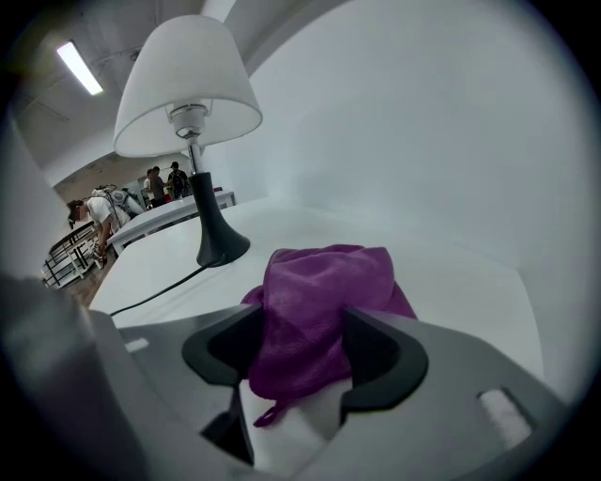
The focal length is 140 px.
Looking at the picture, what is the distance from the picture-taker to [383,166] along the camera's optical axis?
212mm

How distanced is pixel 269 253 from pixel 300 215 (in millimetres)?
169

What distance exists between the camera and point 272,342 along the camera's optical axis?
0.271 ft

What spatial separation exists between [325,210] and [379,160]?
18.0 centimetres

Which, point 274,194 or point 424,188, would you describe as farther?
point 274,194

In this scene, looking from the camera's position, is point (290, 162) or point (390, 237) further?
point (290, 162)

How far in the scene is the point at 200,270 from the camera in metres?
0.17

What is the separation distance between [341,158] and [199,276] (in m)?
0.34

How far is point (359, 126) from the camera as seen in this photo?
213 millimetres

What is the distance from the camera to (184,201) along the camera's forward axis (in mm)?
1018

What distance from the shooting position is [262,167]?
1.769ft

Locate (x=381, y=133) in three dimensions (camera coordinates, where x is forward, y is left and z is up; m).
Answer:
(0.190, -0.132, 0.174)

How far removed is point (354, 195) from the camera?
280 millimetres

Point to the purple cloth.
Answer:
(323, 287)

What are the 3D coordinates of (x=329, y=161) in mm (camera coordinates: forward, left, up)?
(296, -58, 172)

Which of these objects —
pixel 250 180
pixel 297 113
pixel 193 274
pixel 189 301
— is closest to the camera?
pixel 189 301

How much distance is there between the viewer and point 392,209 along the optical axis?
22.7cm

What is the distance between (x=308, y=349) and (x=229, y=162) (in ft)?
3.49
